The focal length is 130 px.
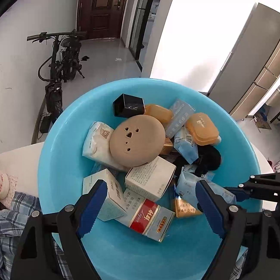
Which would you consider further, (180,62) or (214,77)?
(214,77)

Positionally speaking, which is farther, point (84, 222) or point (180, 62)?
point (180, 62)

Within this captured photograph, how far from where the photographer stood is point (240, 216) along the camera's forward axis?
2.09 inches

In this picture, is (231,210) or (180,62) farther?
(180,62)

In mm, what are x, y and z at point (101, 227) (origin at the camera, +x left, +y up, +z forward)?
(55, -117, 145)

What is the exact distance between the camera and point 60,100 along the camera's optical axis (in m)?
0.924

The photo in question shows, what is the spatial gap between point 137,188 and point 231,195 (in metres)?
0.127

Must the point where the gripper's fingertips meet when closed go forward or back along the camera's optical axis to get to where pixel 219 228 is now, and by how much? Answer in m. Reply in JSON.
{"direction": "back", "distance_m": 0.072}

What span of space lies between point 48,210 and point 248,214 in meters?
0.162

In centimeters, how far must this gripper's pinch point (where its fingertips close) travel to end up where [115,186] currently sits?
6.7

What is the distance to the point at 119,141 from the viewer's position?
18.5cm

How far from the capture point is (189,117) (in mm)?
203

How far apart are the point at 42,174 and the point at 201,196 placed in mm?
151

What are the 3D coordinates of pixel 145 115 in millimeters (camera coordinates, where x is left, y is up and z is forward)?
(-8, 36, 192)

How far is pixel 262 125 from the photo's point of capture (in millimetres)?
1763

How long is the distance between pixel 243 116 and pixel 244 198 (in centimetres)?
204.6

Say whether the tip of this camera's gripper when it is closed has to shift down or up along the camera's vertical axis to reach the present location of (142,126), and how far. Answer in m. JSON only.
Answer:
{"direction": "up", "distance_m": 0.059}

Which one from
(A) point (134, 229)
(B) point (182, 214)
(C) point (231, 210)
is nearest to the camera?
(C) point (231, 210)

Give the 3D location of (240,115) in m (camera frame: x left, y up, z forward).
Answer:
(-1.455, 0.372, 1.491)

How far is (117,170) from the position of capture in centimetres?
21.1

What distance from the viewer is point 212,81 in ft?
5.064

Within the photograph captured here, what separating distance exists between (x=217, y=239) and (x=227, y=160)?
0.471ft

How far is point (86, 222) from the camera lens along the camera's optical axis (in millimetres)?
69

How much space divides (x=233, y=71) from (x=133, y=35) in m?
1.997

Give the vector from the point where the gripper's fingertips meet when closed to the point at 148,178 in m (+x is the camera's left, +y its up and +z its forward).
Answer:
(0.001, -0.013, 0.050)

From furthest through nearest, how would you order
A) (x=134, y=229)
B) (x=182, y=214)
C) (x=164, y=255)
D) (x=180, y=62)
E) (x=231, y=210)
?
1. (x=180, y=62)
2. (x=182, y=214)
3. (x=134, y=229)
4. (x=164, y=255)
5. (x=231, y=210)

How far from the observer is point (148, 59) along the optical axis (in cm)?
129.7
